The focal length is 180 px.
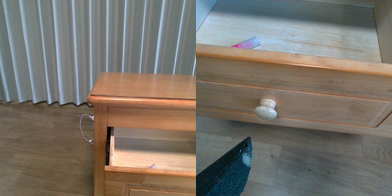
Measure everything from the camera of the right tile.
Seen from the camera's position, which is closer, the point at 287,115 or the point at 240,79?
the point at 240,79

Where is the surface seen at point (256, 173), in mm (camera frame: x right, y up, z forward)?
(-102, -205, 483)

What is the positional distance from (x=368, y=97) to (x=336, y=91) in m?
0.033

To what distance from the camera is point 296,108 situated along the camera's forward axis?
0.211 meters

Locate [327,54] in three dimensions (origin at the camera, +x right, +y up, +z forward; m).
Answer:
(0.058, 0.074, 0.299)

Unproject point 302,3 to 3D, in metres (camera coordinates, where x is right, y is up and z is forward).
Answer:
(0.019, 0.199, 0.373)

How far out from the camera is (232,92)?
20.2 centimetres

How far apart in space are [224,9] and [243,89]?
252mm

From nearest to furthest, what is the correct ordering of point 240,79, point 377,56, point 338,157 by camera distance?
1. point 240,79
2. point 377,56
3. point 338,157

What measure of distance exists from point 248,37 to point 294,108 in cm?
18.2

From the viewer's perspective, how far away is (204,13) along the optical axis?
0.342 meters

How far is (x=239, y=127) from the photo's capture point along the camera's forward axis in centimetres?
55.5

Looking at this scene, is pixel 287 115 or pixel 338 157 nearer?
pixel 287 115

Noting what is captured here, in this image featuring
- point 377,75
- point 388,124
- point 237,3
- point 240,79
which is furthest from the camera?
point 237,3

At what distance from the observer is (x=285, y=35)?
32.4cm

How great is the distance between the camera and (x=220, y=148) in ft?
1.715

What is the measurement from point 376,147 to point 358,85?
17.07 inches

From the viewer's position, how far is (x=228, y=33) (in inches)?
12.84

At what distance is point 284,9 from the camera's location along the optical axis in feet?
1.185

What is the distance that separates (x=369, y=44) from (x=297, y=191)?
0.394m

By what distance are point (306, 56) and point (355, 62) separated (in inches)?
1.68

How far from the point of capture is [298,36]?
322 millimetres
